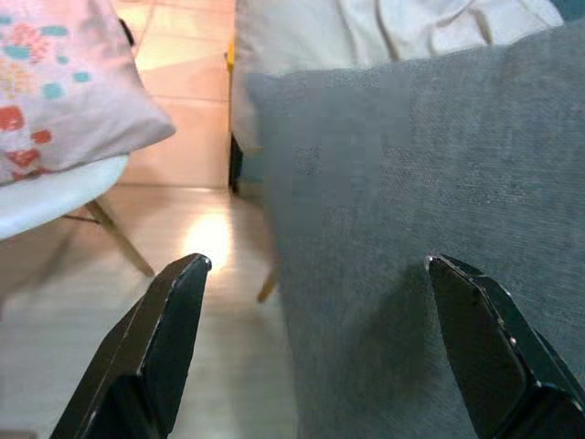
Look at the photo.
Q1. The surface at 104,133 further away than the grey fabric at 411,183? Write 1 for yes and 0 for no.
A1. 1

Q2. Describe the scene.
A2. A large blue-grey piece of fabric fills the right side, between two dark gripper fingers. On the left, a light cushion with a colorful pattern rests on a white seat with a wooden leg. Behind them are a pale cushion and a shiny floor reflecting a bright light.

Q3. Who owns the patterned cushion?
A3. I can't tell who owns it from the photo.

Q4. Note to self: check how much farther the surface at 238,208 is from the camera than the surface at 248,321.
A4. 9.2 inches

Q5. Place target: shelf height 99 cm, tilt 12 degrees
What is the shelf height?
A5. The shelf height is 99 cm.

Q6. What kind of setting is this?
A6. An indoor room with cushions

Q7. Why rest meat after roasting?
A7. Resting lets the juices settle so less is lost when the meat is cut.

